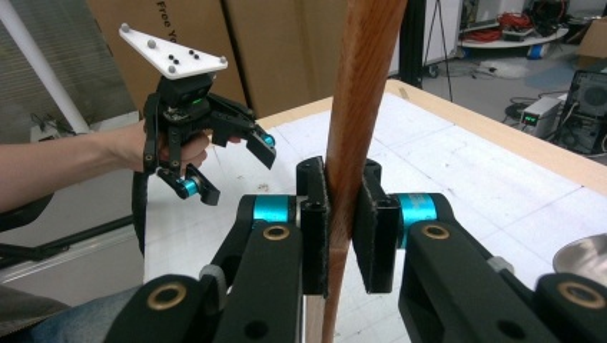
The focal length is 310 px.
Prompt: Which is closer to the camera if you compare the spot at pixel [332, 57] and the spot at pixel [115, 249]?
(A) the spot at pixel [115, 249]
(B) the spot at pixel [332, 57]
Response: A

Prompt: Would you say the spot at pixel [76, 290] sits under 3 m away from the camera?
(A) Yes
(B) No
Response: A

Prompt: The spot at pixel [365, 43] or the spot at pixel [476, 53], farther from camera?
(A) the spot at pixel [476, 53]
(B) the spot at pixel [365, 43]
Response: A

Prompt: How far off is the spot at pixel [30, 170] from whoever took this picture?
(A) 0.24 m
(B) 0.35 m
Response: B

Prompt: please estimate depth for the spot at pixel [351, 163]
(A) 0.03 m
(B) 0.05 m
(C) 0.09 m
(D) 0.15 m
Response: C

